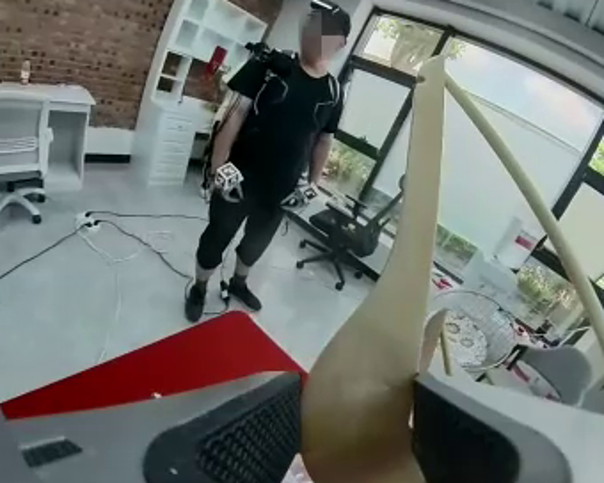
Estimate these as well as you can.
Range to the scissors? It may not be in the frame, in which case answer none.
none

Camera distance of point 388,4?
Looks like 2.28m.

